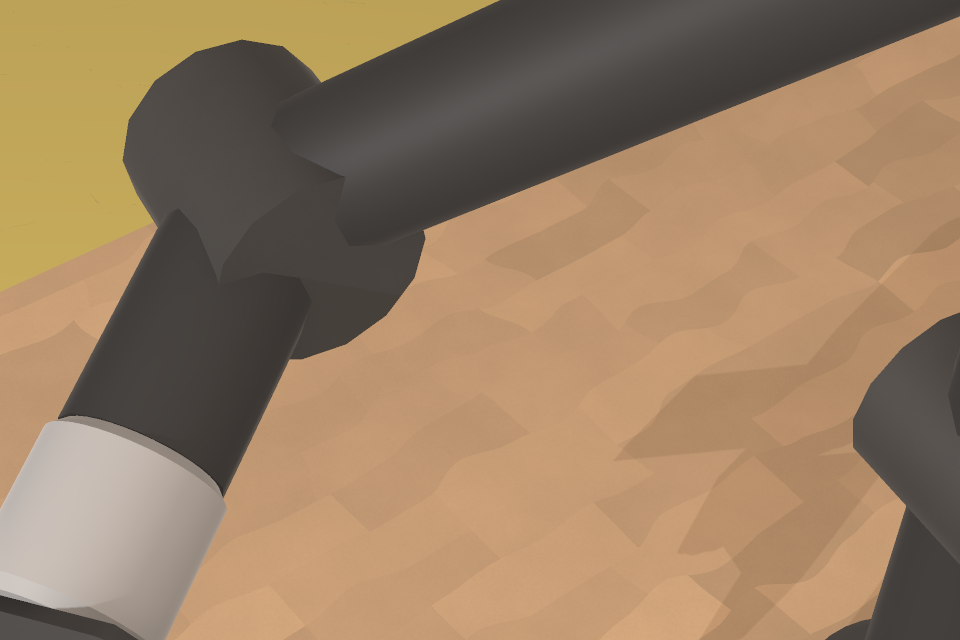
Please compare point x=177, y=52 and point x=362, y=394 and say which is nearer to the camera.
Point x=362, y=394.
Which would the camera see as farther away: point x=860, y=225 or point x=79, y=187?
Point x=79, y=187.
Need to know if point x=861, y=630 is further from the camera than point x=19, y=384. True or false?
False.
